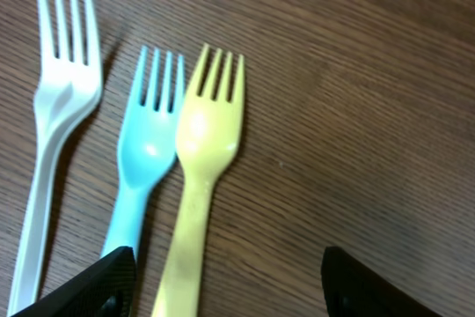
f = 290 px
On a slide of this picture viewed from its reverse side, which way from the white fork at pixel 69,86 is the yellow fork at pixel 208,130, left or right?
=> Left.
Which side of the white fork at pixel 69,86, left or right, should a spoon go if it must sit between the white fork at pixel 69,86 and the yellow fork at pixel 208,130 in the picture?
=> Right.
If you faced the camera, which of your ears, left or right, would be nearer to the blue fork at pixel 146,141?
=> Right.
